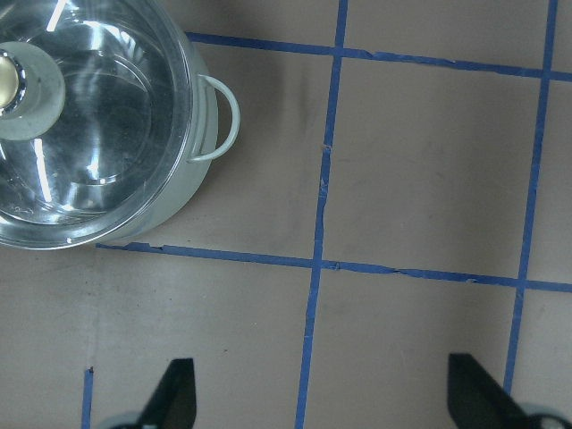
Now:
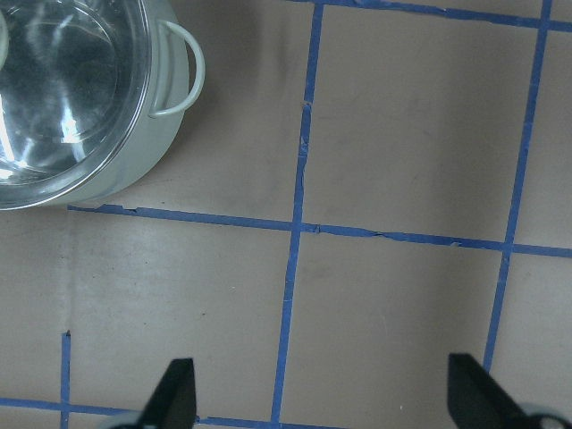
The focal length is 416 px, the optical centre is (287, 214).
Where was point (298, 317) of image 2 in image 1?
[319, 353]
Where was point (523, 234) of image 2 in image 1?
[535, 271]
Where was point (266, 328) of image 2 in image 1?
[287, 364]
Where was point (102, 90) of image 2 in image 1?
[137, 136]
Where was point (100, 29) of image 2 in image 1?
[137, 81]
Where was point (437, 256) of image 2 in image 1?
[453, 293]
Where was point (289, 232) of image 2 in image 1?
[309, 269]
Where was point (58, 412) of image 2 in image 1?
out of view
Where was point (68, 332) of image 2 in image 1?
[91, 368]
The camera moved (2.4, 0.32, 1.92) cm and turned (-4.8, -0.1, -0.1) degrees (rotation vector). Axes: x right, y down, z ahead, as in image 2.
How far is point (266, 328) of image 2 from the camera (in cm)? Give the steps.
Same point in image 1: (287, 364)
Lens distortion: small
With the camera's turn undone = (287, 364) rotated by (4.8, 0.1, 0.1) degrees = (287, 326)
Shift in x = 287 - 266 = 21 px
Pixels from centre = 287 - 287 = 0 px
Depth = (focal length * move right - pixels from centre * move ahead) / shift = (416 * 2.4 - 0 * 1.92) / 21 = (998.4 - 0) / 21 = 998.4 / 21 = 47.5 cm
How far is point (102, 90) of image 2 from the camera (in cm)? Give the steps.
Same point in image 1: (137, 136)
Lens distortion: small
With the camera's turn undone = (137, 136) rotated by (4.8, 0.1, 0.1) degrees = (135, 99)
Shift in x = 135 - 102 = 33 px
Pixels from centre = 135 - 287 = -152 px
Depth = (focal length * move right - pixels from centre * move ahead) / shift = (416 * 2.4 - (-152) * 1.92) / 33 = (998.4 - (-291.84)) / 33 = 1290.24 / 33 = 39.1 cm
